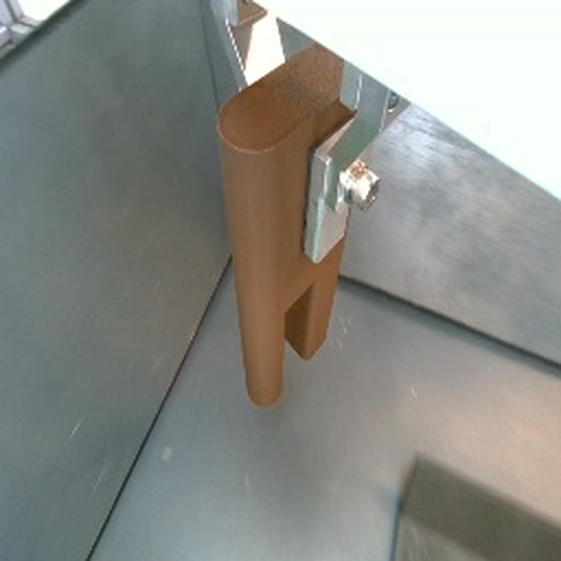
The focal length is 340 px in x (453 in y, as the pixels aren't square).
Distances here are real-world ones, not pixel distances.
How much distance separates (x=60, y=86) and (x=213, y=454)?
25.4 centimetres

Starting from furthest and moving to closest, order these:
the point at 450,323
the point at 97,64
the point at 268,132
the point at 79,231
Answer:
the point at 450,323 > the point at 97,64 > the point at 79,231 > the point at 268,132

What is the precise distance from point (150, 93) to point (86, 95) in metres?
0.058

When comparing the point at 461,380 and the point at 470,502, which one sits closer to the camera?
the point at 470,502

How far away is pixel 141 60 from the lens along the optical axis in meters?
0.318

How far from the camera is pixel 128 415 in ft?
0.913

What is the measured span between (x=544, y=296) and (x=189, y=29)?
399 mm

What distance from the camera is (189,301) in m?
0.328

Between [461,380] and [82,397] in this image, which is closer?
[82,397]

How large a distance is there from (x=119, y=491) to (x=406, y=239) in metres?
0.304

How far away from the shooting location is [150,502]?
27.2 centimetres

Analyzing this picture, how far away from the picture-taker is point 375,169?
0.337 m

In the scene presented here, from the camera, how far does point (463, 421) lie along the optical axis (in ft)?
0.983

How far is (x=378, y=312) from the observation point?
0.348 meters

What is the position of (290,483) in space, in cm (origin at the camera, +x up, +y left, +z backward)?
(-12.3, -1.3, -27.9)

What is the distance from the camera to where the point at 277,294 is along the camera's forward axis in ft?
0.524

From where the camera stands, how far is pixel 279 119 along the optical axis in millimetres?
115

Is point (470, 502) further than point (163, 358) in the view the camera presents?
No

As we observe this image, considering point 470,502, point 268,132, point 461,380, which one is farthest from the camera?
point 461,380

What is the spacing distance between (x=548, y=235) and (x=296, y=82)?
11.71 inches

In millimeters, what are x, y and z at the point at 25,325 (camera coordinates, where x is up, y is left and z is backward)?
(-22, 173, -236)

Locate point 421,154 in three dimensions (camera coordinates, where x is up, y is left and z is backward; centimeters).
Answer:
(9.2, -14.1, -32.5)

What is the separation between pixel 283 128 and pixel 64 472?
0.246 m
